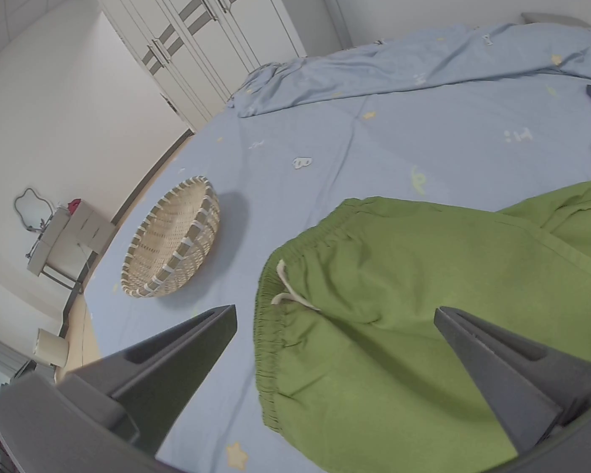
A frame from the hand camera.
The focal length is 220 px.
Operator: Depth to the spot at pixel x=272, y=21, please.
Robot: 80.6 cm
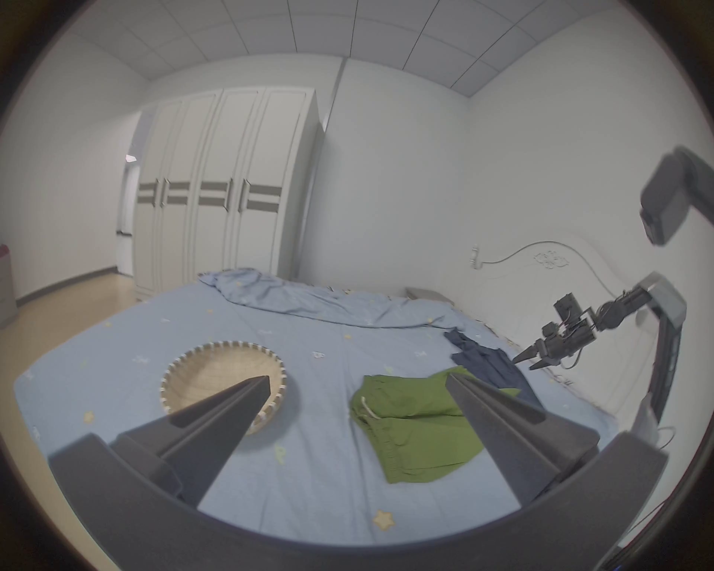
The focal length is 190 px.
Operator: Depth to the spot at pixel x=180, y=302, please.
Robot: 68.5 cm
